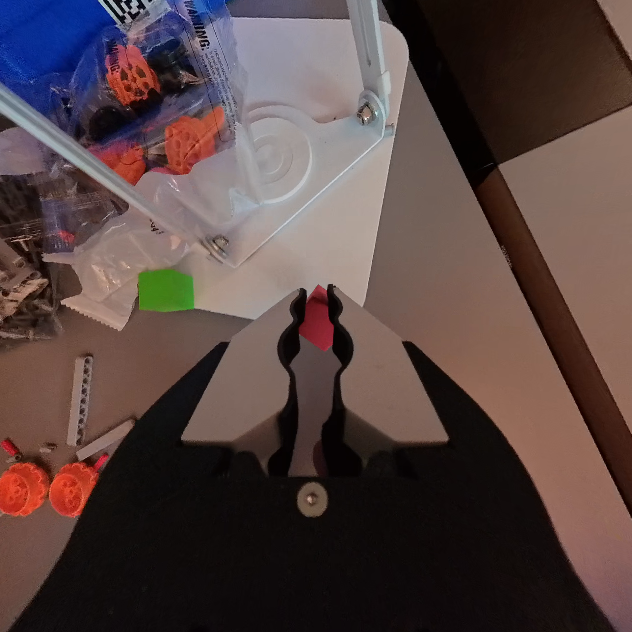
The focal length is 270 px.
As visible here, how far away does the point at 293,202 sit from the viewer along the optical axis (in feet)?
0.631

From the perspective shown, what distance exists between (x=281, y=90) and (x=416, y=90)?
0.098 metres

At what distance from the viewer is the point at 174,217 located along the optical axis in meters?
0.165

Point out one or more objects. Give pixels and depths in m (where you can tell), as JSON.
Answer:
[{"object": "grey table", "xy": [427, 307], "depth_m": 0.180}, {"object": "clear torn bag", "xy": [102, 273]}]

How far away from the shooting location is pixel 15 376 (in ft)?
0.753

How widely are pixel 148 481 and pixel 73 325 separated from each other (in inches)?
9.43

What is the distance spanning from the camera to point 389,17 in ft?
0.646

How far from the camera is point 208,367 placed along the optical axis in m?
0.083

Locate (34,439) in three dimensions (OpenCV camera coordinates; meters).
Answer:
(-0.238, 0.104, 0.224)

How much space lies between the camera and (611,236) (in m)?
0.165

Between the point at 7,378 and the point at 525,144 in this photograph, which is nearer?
the point at 525,144

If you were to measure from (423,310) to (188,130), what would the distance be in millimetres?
203

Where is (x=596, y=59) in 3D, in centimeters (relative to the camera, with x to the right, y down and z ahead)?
(18.0, -16.5, 17.0)

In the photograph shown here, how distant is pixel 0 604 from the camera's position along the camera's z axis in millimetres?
222

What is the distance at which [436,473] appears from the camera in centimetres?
5.7

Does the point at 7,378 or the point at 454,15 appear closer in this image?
the point at 454,15

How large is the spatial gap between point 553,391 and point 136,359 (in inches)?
11.71

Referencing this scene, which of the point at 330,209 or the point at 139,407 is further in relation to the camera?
the point at 139,407
